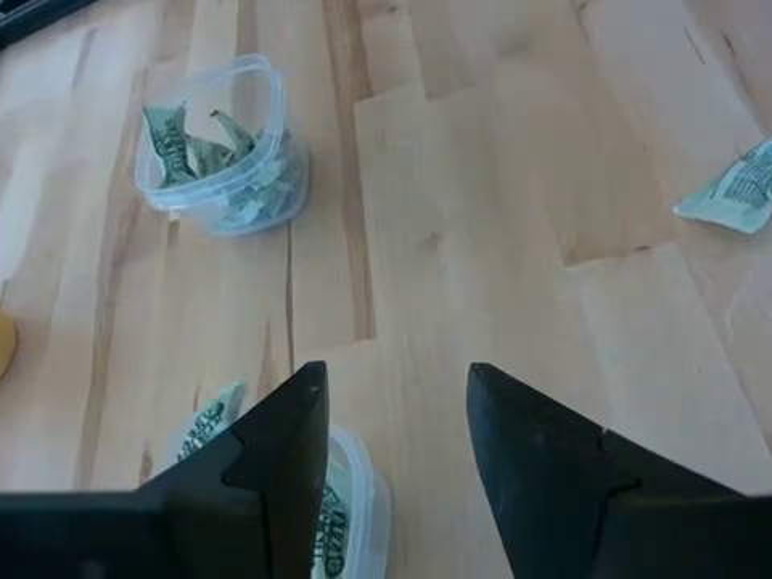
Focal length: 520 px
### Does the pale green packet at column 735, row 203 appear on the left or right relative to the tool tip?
Hmm, right.

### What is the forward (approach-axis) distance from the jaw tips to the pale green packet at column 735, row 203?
4.1 in ahead.

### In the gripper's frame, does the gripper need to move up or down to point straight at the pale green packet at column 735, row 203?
Go up.

